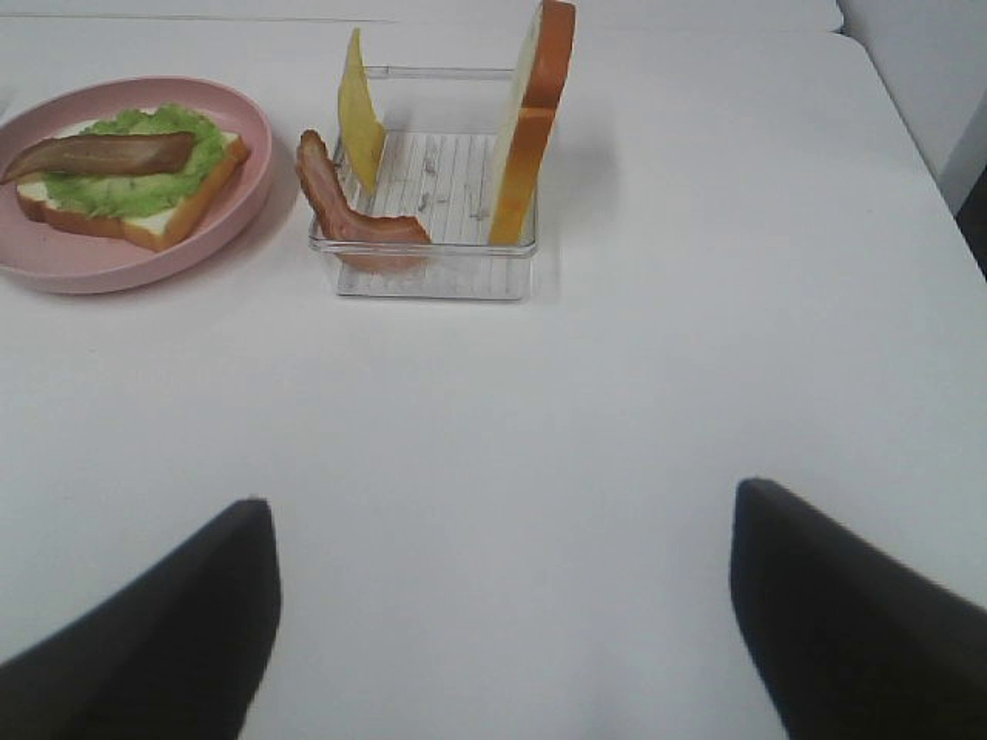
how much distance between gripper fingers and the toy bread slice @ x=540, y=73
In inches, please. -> Around 13.3 inches
